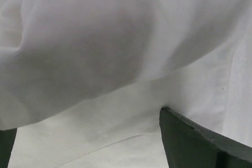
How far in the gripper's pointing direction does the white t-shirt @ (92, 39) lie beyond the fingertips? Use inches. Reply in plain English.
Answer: Along the gripper's pointing direction, the white t-shirt @ (92, 39) lies ahead of the fingertips by 0.8 inches.
